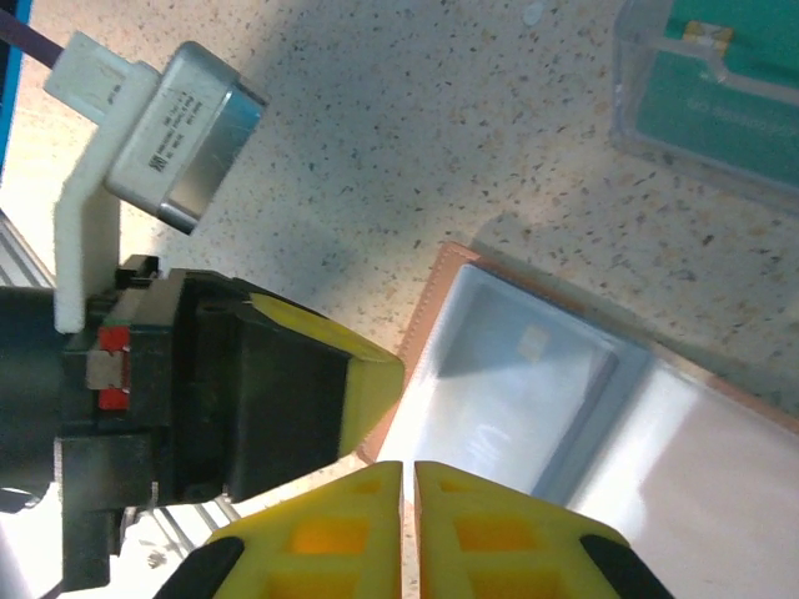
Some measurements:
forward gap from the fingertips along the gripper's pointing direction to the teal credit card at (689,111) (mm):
79
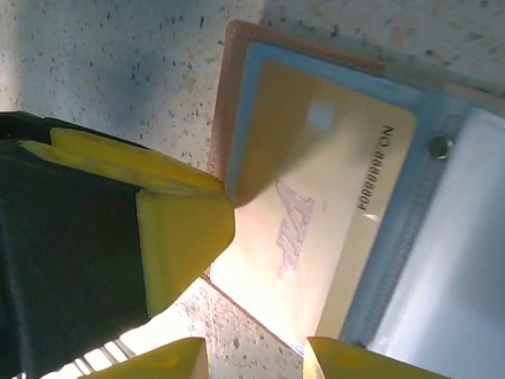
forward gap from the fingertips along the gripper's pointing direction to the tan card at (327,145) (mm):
54
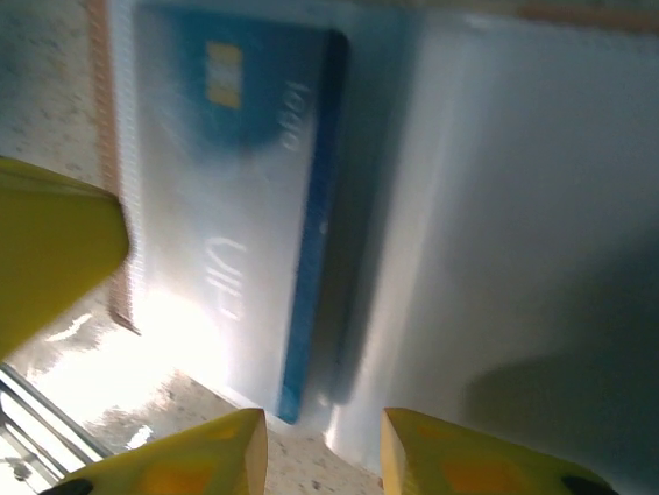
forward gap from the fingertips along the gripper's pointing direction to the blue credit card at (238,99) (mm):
22
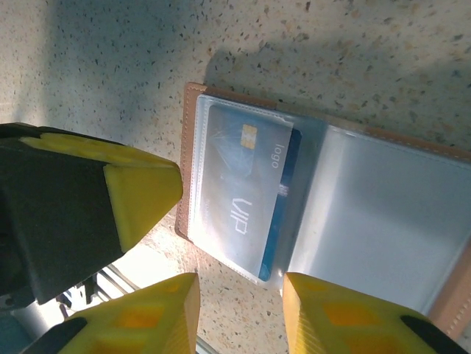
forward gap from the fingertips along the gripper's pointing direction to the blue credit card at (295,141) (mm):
54
